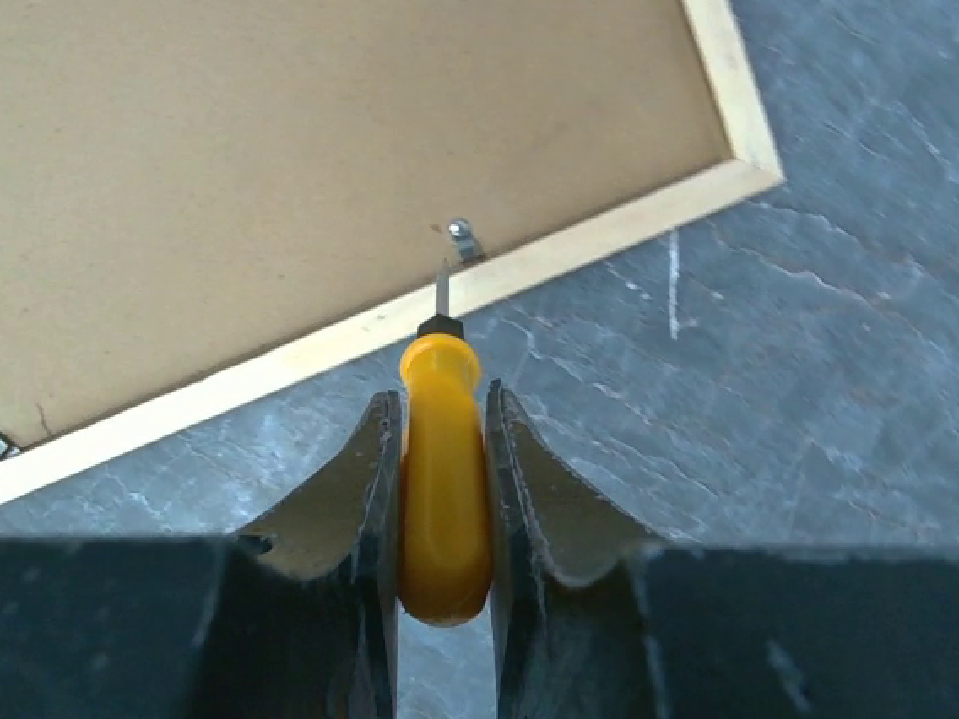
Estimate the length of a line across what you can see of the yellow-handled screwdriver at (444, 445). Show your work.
Real span ≈ 1.1 cm
Edges: (406, 445), (482, 445)
Apparent span = 482 − 406 = 76 px
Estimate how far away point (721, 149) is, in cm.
27.3
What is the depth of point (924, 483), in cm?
30.9
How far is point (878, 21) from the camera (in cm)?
27.3
